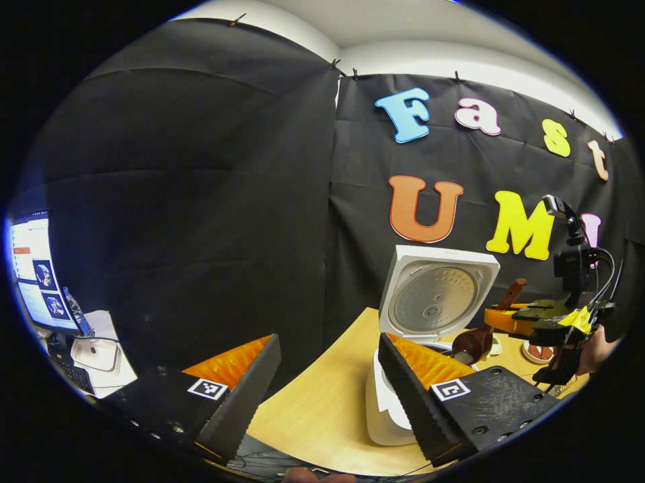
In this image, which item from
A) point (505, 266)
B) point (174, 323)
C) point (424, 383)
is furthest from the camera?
point (505, 266)

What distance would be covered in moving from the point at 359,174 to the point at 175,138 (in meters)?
0.734

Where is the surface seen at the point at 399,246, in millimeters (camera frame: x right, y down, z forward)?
(132, 10, 349)

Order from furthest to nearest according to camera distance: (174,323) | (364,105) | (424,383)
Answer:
1. (364,105)
2. (174,323)
3. (424,383)

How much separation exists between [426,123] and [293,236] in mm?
810

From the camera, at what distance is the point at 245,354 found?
106 millimetres

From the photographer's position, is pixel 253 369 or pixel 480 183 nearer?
pixel 253 369

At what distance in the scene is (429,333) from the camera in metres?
0.391

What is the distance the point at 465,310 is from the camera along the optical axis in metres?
0.358

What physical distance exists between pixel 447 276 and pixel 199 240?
2.075 feet

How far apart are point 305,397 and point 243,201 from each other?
0.640 meters

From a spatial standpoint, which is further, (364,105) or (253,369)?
(364,105)

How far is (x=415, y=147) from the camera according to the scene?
0.787 m

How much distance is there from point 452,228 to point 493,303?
16.97 inches

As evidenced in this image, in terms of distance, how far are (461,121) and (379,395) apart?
1089mm

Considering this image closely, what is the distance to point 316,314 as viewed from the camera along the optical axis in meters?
0.970

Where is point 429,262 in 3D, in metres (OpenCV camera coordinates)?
(0.180, 0.041, 0.329)

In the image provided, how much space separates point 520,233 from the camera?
595 mm

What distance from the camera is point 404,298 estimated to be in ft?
1.207

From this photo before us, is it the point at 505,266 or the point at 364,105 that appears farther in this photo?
the point at 364,105

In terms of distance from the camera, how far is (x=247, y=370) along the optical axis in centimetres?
8.7

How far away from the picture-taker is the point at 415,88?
0.702 m

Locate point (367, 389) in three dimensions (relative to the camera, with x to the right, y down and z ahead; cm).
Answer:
(8.6, 34.4, 33.5)
